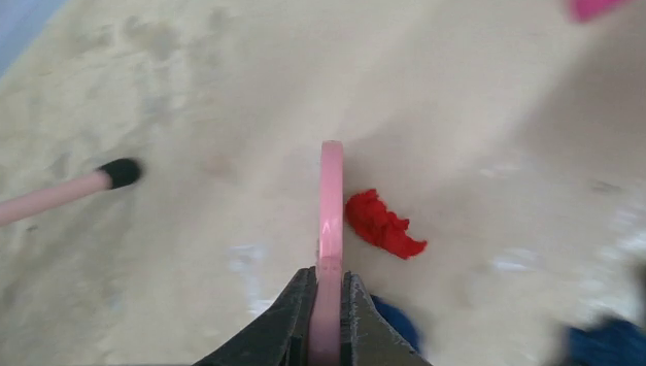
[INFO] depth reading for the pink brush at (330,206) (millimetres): 181
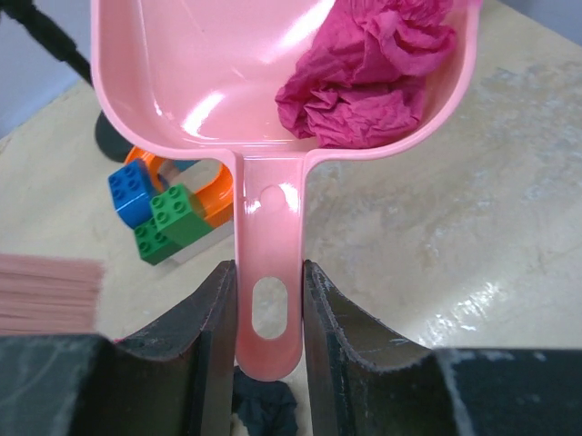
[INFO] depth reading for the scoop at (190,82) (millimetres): 166
